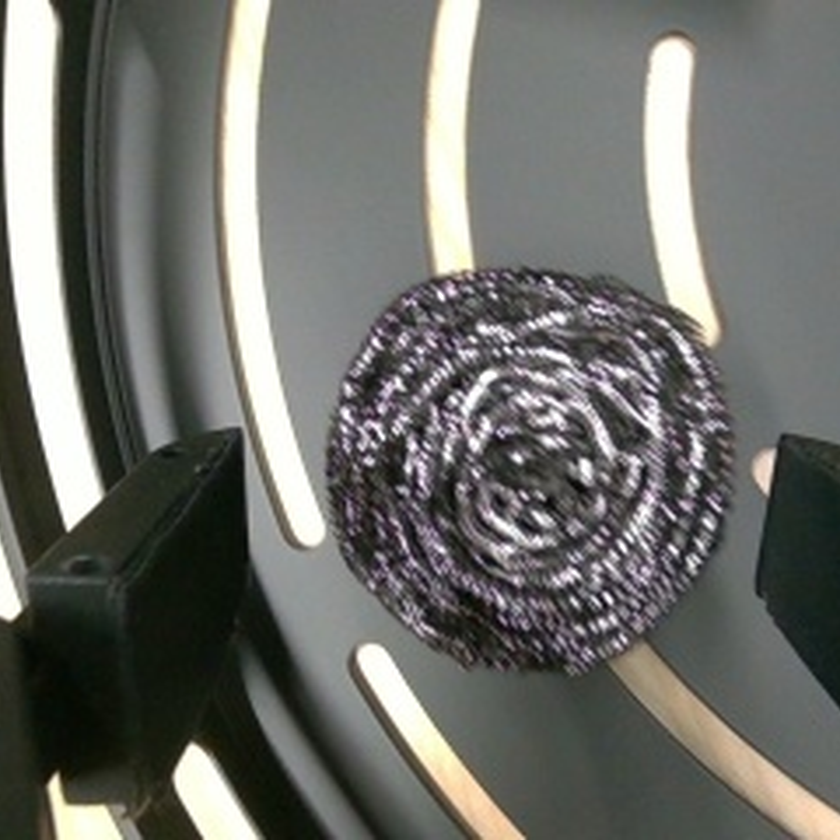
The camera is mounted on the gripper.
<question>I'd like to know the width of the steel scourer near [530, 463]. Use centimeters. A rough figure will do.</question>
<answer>Around 6 cm, I'd say.</answer>
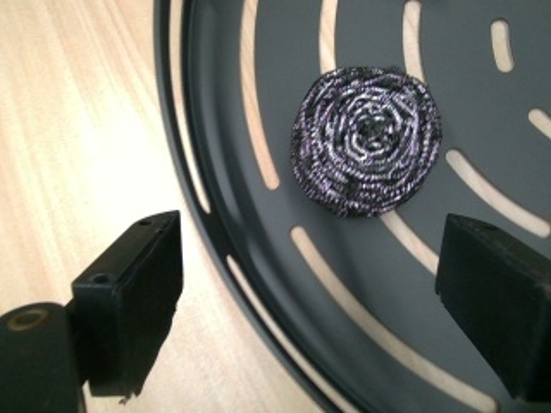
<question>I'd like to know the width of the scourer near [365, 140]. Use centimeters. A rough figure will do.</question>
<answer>Around 6 cm, I'd say.</answer>
